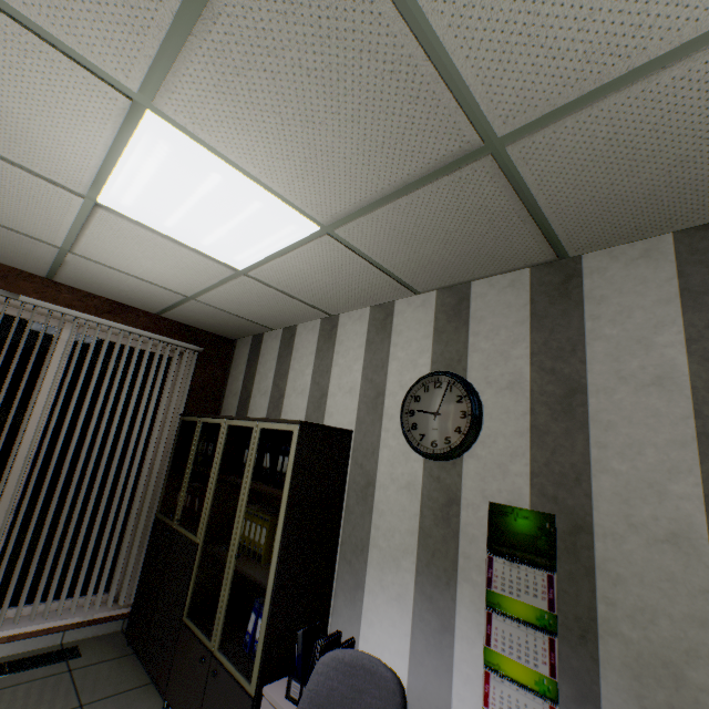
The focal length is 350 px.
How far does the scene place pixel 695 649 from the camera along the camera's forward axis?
4.42ft

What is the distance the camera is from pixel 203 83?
1307 mm

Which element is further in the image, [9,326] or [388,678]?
[9,326]

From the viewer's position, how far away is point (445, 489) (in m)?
2.20

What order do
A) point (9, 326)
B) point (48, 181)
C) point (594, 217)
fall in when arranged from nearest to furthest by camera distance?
point (594, 217) → point (48, 181) → point (9, 326)

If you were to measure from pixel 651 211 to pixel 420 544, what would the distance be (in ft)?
7.08

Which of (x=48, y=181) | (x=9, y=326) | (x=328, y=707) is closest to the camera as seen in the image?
(x=328, y=707)

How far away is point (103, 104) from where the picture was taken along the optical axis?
1450 millimetres

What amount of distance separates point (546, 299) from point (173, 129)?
82.7 inches

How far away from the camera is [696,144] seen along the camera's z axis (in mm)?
1289

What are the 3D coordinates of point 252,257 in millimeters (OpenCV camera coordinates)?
(-731, -691, 2527)

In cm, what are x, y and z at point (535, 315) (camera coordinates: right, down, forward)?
(108, -23, 211)

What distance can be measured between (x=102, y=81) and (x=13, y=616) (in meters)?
4.42

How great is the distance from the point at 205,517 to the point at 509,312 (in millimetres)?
2875

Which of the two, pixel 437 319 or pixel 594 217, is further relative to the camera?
pixel 437 319

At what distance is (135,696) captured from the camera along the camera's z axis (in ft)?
9.13

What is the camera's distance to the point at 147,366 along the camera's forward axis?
4.21m

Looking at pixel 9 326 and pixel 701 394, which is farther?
pixel 9 326

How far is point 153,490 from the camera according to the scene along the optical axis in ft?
12.6

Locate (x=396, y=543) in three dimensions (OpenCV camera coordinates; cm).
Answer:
(27, 124, 233)

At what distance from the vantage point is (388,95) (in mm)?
1262

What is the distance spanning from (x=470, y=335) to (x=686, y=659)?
5.65 feet

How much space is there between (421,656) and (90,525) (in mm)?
3552
